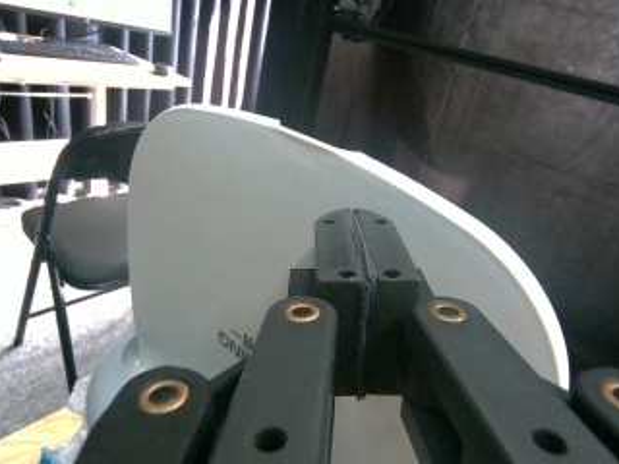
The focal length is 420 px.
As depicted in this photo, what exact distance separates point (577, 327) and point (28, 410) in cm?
148.7

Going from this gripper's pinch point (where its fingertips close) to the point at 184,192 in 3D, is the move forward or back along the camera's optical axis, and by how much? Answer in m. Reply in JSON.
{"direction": "forward", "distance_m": 0.030}

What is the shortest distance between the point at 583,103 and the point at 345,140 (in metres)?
0.73

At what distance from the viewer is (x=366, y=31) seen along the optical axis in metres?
1.31

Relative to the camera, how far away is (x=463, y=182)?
126.9cm

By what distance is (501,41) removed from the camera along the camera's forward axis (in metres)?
1.12

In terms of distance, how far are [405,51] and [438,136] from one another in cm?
27.8

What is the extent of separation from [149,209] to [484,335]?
0.13m

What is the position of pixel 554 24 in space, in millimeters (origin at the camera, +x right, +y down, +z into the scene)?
(614, -522, 1043)

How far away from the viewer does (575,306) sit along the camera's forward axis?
114.5 cm

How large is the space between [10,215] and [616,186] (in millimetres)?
2216

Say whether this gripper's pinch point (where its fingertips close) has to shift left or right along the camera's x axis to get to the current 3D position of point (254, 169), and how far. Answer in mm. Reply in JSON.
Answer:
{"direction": "left", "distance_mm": 26}

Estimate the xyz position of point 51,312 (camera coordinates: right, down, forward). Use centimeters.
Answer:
(-85.6, 26.6, 138.7)

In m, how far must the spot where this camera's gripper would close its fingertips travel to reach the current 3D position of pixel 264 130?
0.04

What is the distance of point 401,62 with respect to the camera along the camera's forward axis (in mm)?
1297

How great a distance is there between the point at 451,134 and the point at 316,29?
53.0cm

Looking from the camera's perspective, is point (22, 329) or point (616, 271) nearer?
point (616, 271)

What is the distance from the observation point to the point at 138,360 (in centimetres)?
20.0

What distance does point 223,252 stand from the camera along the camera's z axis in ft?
0.44

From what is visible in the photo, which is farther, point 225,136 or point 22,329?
point 22,329

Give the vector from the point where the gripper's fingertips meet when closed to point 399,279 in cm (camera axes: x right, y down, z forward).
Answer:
(0.6, 0.1, -3.7)

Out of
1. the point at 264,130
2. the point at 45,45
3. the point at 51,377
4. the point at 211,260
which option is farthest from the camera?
the point at 45,45

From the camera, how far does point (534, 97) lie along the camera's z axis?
3.605 feet

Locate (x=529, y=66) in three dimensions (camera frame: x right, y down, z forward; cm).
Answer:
(54.7, -41.2, 103.7)

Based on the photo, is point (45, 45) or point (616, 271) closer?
point (616, 271)

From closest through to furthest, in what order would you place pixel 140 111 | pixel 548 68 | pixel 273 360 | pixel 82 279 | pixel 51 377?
pixel 273 360, pixel 82 279, pixel 548 68, pixel 51 377, pixel 140 111

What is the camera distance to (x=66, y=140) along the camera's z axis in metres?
1.85
